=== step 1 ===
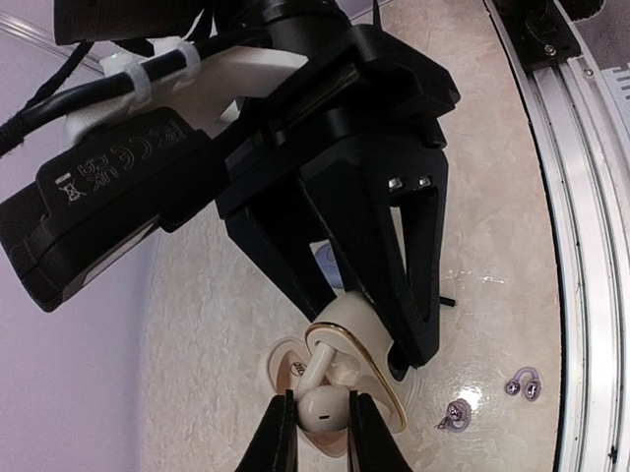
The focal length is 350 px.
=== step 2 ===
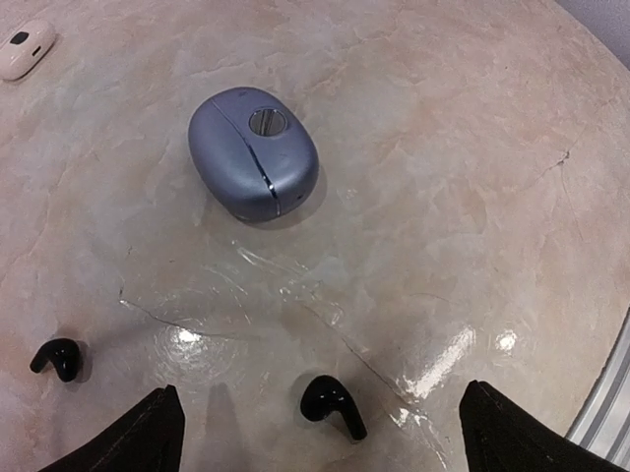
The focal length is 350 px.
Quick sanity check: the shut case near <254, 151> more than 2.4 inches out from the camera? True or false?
true

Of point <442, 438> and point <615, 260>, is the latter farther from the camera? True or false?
true

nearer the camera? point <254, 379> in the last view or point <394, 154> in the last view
point <254, 379> in the last view

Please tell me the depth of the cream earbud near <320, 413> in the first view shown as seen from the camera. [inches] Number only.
3.4

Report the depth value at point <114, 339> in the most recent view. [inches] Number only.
4.9

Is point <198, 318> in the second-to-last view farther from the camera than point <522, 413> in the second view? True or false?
true

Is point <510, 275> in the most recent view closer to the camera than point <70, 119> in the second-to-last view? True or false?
false

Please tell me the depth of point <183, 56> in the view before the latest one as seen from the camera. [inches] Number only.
2.6

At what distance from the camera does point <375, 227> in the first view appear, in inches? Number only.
3.7

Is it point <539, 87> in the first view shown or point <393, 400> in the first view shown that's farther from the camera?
point <539, 87> in the first view shown

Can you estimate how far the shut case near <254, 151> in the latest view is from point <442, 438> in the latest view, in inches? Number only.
5.5

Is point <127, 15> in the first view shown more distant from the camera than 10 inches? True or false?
false

